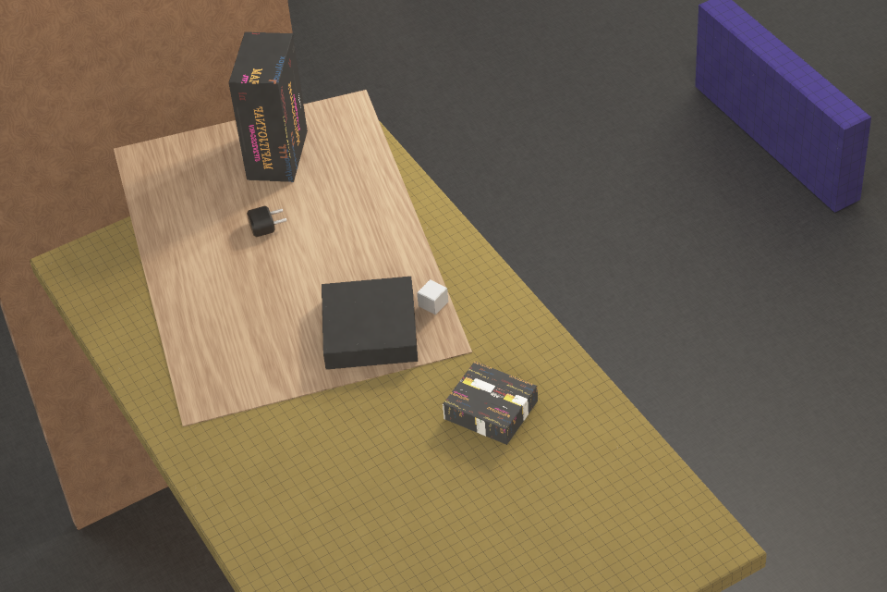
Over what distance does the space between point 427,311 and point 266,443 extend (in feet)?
0.89

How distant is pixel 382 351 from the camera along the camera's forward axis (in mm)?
2252

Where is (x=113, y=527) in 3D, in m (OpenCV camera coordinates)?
(-0.559, 0.391, 3.219)

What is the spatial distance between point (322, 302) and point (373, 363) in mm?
104

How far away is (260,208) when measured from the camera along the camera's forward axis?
2.43 metres

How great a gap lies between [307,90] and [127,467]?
3.591 ft

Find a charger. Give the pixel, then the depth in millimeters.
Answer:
(262, 220), 2418 millimeters

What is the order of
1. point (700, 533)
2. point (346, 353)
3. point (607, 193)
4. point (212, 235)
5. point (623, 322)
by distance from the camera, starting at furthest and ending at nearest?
point (607, 193) > point (623, 322) > point (212, 235) > point (346, 353) > point (700, 533)

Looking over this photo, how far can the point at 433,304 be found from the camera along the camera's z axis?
7.565 feet

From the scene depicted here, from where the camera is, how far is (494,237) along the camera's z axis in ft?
11.95

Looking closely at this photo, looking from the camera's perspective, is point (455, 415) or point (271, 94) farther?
point (271, 94)

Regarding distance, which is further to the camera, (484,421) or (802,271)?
(802,271)

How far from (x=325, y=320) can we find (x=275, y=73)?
33.4 cm

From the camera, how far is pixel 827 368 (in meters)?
3.36

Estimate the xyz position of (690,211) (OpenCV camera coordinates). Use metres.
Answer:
(0.475, -0.162, 3.658)

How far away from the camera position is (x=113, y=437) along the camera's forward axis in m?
3.12

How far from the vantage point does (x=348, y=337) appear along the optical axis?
2263mm

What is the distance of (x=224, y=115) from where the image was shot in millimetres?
2816
